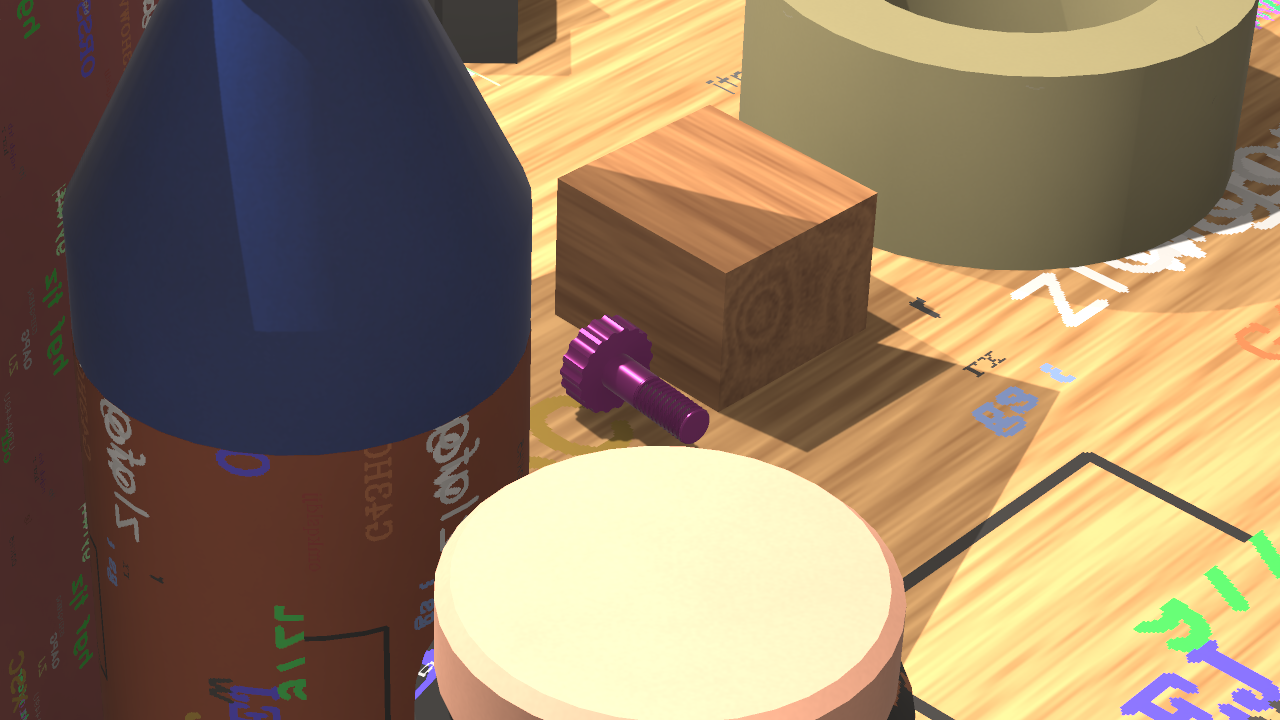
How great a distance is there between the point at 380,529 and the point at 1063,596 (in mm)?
201

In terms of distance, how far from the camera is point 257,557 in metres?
0.441

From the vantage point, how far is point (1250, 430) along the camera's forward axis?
0.651m

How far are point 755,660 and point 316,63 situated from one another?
9.6 centimetres

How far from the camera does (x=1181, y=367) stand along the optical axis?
2.193 ft

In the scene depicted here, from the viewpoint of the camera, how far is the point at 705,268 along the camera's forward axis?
0.635 metres

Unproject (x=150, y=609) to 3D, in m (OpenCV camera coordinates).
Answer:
(-0.069, 0.035, 0.455)

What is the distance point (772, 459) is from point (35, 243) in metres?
0.201

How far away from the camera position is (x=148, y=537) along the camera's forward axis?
0.448m

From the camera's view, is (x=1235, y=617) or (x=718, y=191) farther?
(x=718, y=191)

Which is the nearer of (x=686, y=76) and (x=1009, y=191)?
(x=1009, y=191)

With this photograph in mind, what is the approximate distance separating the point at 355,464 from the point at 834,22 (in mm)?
278

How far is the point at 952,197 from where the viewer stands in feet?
2.257

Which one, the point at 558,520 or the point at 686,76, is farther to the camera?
the point at 686,76

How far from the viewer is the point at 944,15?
0.767 m

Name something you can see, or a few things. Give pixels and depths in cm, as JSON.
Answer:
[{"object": "bolt", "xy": [626, 375], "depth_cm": 63.8}]

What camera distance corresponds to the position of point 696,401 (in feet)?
2.142

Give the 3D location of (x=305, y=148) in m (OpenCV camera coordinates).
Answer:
(-0.043, -0.027, 0.416)
